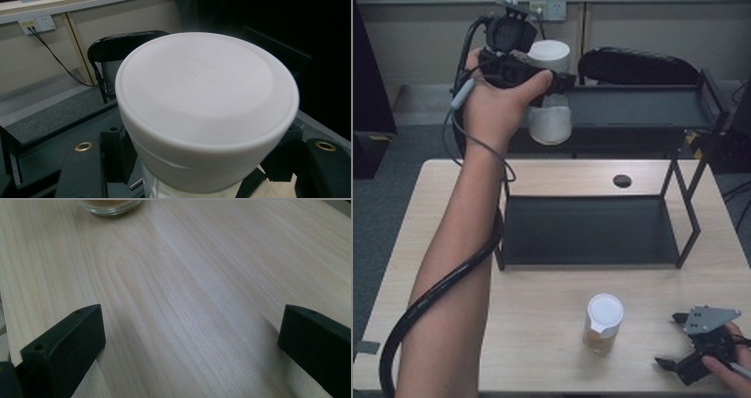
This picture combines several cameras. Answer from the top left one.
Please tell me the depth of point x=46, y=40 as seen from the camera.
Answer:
The photo places point x=46, y=40 at a depth of 1.17 m.
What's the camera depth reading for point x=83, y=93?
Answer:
Point x=83, y=93 appears at a camera distance of 1.47 m.
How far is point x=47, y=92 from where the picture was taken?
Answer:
Point x=47, y=92 sits 1.40 m from the camera.
